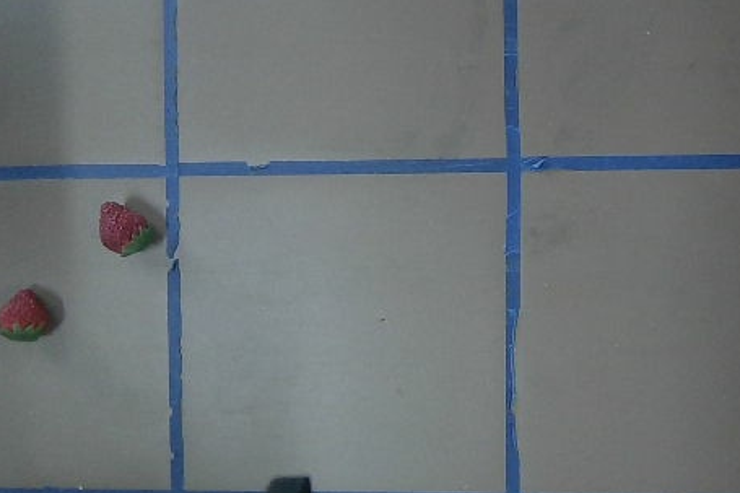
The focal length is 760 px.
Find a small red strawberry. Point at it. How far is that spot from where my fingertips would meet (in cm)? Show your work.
Where the fingertips would meet: pixel (538, 491), depth ≈ 16.0 cm
Small red strawberry: pixel (126, 233), depth ≈ 51.6 cm
Ahead = object depth - fingertip depth = 51.6 - 16.0 = 35.6 cm
Right of the fingertips ≈ -25.5 cm
Down from the fingertips ≈ -4.8 cm
Straight-line distance = √(ahead² + right² + down²) = √(35.6² + (-25.5)² + (-4.8)²) = 44.1 cm
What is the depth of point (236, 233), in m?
0.541
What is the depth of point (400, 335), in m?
0.538
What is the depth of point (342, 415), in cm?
54.2
